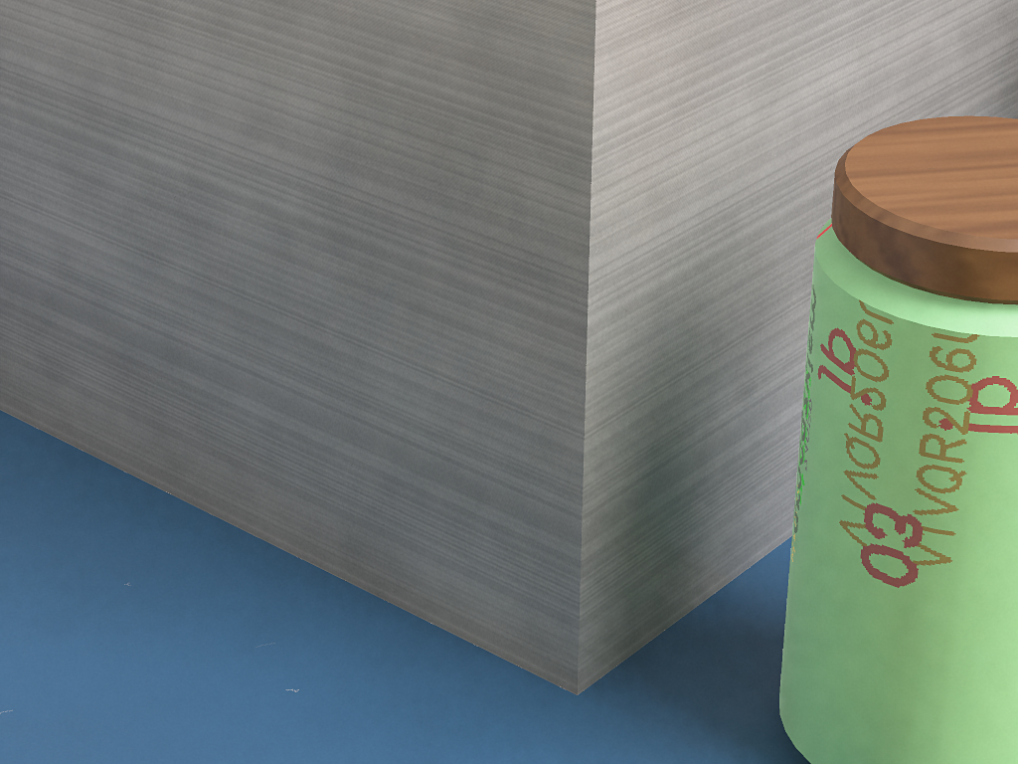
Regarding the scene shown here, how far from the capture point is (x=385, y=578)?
0.63m

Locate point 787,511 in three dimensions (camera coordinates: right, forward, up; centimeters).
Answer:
(7.8, 65.4, -3.6)

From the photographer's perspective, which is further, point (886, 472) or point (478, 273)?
point (478, 273)

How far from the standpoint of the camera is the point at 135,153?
2.063 feet

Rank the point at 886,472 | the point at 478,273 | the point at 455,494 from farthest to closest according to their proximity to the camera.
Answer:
1. the point at 455,494
2. the point at 478,273
3. the point at 886,472

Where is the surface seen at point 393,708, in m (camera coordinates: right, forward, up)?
(-0.029, 0.589, -0.083)

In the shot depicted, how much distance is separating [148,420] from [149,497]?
2.3 centimetres

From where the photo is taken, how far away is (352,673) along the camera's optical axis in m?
0.60

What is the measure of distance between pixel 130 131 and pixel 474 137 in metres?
0.12

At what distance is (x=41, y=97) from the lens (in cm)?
64.7

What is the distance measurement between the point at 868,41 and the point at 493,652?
0.611 ft

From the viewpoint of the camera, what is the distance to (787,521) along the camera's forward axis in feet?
2.15

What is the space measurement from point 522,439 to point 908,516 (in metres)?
0.10

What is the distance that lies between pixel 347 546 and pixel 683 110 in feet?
0.53

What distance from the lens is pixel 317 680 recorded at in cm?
59.9

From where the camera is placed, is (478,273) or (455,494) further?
(455,494)

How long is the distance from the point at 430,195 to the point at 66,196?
0.14m

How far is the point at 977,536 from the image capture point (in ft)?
1.67

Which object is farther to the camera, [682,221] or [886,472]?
[682,221]

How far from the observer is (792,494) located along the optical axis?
65.3cm

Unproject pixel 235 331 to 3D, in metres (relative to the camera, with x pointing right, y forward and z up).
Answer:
(-0.074, 0.630, 0.014)

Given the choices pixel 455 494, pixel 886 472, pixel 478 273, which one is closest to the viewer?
pixel 886 472

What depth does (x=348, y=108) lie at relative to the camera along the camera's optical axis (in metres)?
0.57
